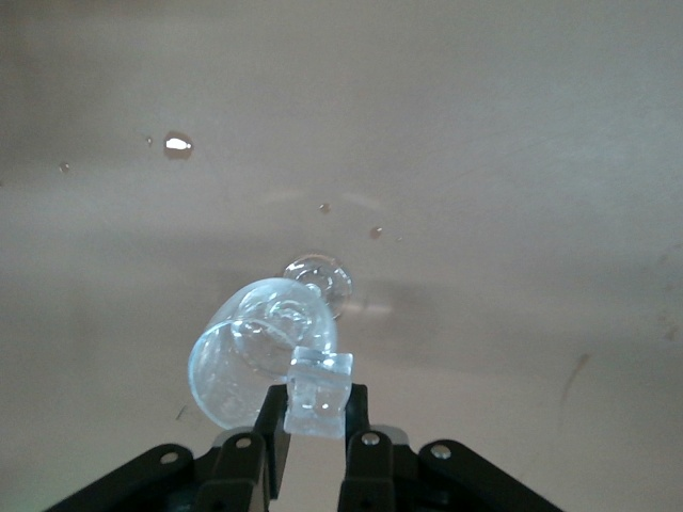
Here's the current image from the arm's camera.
The z-distance from the camera to the ice cube located at (x=319, y=393) is 5.7 inches.
The estimated depth of point (x=232, y=459) from the camera is 4.3 inches.
Along the camera's viewing axis, point (x=62, y=470) is 18.5 inches out.
Looking through the camera, point (x=193, y=45) is about 15.1 inches away.
